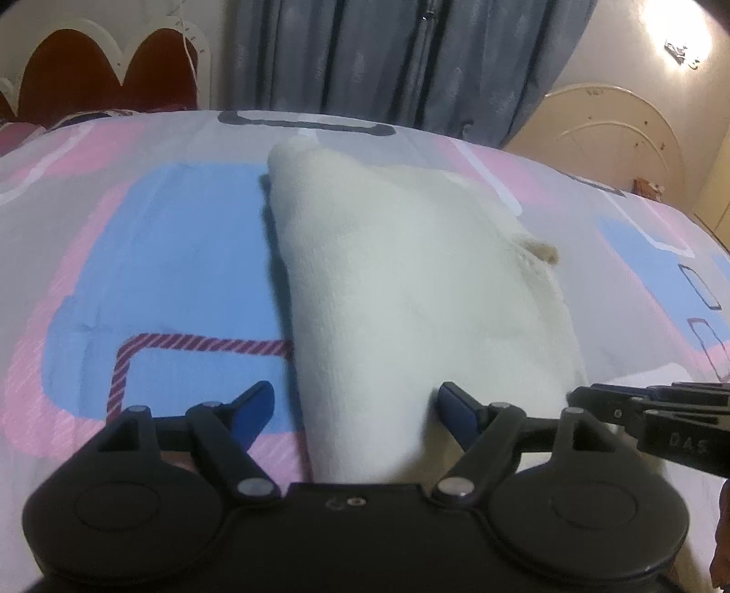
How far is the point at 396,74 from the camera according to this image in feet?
3.479

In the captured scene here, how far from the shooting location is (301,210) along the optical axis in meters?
0.192

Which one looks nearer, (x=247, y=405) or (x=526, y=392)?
(x=247, y=405)

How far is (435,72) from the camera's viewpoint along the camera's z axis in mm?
1019

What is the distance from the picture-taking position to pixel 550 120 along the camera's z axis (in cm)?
120.4

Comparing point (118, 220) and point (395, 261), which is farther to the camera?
point (118, 220)

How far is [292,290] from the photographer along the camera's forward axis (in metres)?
0.168

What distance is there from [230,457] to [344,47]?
128.9 centimetres

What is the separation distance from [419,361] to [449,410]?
0.027 meters

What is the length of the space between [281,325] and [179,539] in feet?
0.459

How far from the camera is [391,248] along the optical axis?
17.3cm

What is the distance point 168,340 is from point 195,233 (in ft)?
0.303

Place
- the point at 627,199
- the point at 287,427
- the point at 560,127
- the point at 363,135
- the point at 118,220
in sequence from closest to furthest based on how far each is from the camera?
the point at 287,427
the point at 118,220
the point at 363,135
the point at 627,199
the point at 560,127

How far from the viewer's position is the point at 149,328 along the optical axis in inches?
6.19

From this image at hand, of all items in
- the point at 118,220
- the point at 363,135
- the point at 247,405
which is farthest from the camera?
the point at 363,135

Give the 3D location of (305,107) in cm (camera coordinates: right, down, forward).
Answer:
(-19.1, -73.7, 107.7)

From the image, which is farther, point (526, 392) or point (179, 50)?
point (179, 50)

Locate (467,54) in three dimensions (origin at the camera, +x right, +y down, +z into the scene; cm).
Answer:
(41.2, -95.2, 95.5)

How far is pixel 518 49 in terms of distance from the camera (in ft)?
3.063

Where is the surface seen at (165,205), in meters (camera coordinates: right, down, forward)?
(-0.151, -0.082, 0.229)

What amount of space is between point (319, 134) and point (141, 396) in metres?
0.366

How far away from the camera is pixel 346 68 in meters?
0.999

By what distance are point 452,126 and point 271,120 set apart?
1.020 metres
